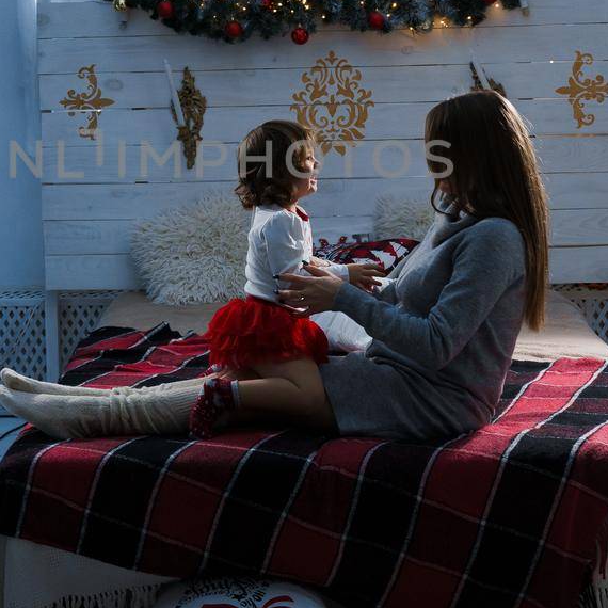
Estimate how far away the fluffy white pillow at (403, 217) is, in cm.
473.0
